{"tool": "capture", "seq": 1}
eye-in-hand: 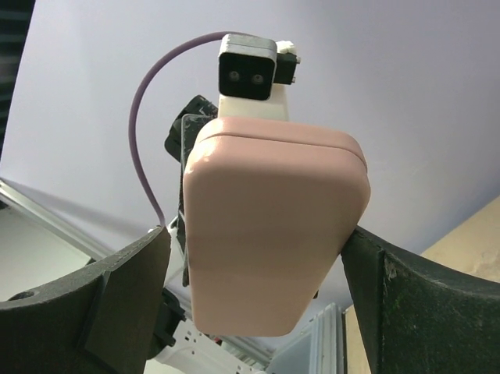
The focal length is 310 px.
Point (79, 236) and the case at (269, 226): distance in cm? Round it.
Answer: Approximately 89 centimeters.
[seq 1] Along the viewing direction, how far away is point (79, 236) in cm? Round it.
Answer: 85 centimeters from the camera.
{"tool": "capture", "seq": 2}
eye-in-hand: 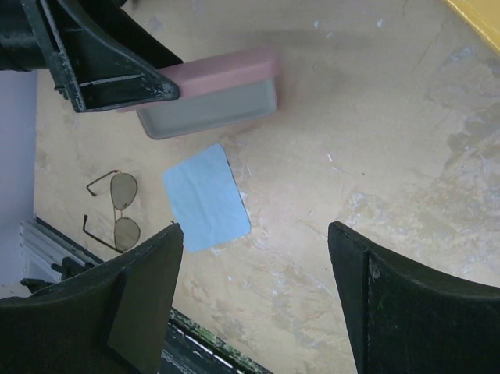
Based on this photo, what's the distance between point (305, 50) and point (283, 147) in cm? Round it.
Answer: Close to 12 centimeters.
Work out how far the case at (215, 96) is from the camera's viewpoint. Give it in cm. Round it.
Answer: Approximately 31 centimeters.
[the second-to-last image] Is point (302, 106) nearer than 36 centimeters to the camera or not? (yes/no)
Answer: no
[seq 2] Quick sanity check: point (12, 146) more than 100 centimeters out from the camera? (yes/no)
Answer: no
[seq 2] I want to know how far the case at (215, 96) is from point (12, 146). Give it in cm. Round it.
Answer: I'd say 64 centimeters.
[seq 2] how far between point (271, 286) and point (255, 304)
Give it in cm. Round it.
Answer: Looks like 4 centimeters.
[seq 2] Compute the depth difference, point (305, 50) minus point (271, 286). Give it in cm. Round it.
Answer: Approximately -6 centimeters.
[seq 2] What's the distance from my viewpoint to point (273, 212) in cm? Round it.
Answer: I'd estimate 41 centimeters.
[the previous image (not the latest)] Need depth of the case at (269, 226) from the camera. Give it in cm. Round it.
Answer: Roughly 12 centimeters from the viewpoint.
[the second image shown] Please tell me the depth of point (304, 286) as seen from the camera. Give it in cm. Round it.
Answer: Roughly 40 centimeters.
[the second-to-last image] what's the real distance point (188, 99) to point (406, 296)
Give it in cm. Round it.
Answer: Estimated: 60 centimeters.
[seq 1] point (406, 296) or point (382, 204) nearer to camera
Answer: Point (406, 296) is nearer the lens.
